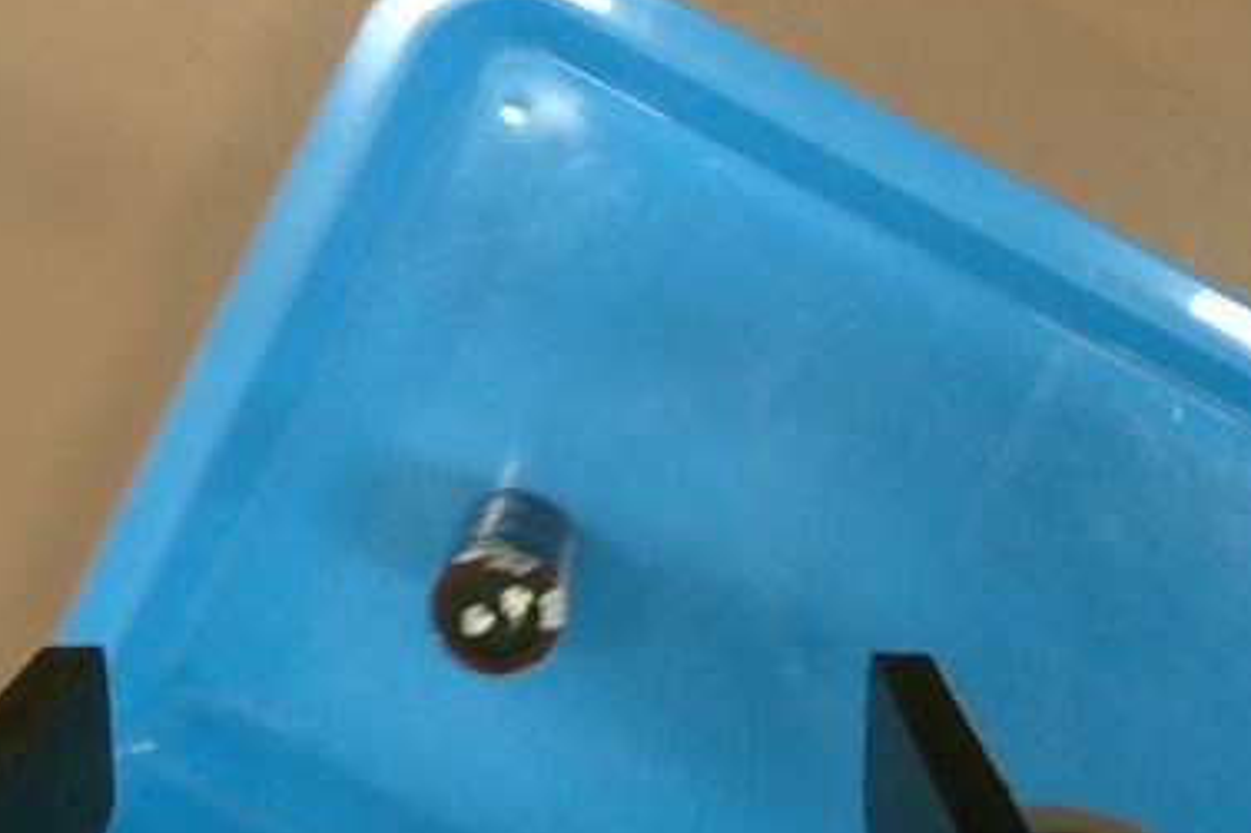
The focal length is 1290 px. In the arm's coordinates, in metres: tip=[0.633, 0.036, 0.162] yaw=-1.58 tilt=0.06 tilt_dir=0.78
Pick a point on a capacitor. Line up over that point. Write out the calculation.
Capacitor: pixel (509, 575)
Where the gripper would land: (554, 448)
Error right in the image ≈ -0.008 m
Error up in the image ≈ -0.018 m
Image right, in the arm's axes = (cos(yaw), sin(yaw)) = (cos(-1.58), sin(-1.58)) = (-0.009, -1.000)
Image up, in the arm's axes = (-sin(yaw), cos(yaw)) = (1.000, -0.009)
Move = error right * image right + error up * image up = -0.008 * (-0.009, -1.000) + (-0.018) * (1.000, -0.009) = (-0.018, 0.008) m
Goal = tip + move = (0.633, 0.036) + (-0.018, 0.008) = (0.615, 0.044) m
Length of the move = sqrt((-0.018)^2 + 0.008^2) = 0.01970 m
Lined up before the move (within 0.02 m)? 0.01970 < 0.02, so yes
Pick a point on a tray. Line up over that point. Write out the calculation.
Tray: pixel (1056, 426)
Where the gripper would land: (554, 448)
Error right in the image ≈ 0.127 m
Error up in the image ≈ 0.004 m
Image right, in the arm's axes = (cos(yaw), sin(yaw)) = (cos(-1.58), sin(-1.58)) = (-0.009, -1.000)
Image up, in the arm's axes = (-sin(yaw), cos(yaw)) = (1.000, -0.009)
Move = error right * image right + error up * image up = 0.127 * (-0.009, -1.000) + 0.004 * (1.000, -0.009) = (0.003, -0.127) m
Goal = tip + move = (0.633, 0.036) + (0.003, -0.127) = (0.636, -0.091) m
Length of the move = sqrt(0.003^2 + (-0.127)^2) = 0.127 m
Lined up before the move (within 0.02 m)? 0.127 >= 0.02, so no
